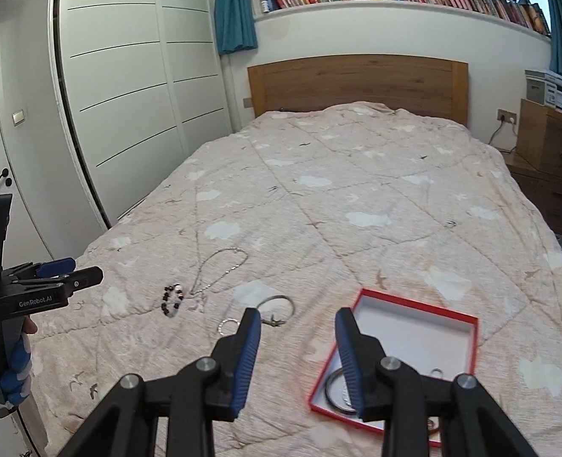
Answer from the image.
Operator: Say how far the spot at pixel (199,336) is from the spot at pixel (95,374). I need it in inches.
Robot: About 9.7 in.
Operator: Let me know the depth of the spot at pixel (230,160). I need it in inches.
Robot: About 44.4 in.
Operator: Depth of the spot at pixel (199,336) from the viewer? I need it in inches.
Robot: About 16.2 in.
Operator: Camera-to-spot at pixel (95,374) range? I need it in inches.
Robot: About 13.8 in.
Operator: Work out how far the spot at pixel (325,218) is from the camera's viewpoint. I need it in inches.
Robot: About 25.8 in.
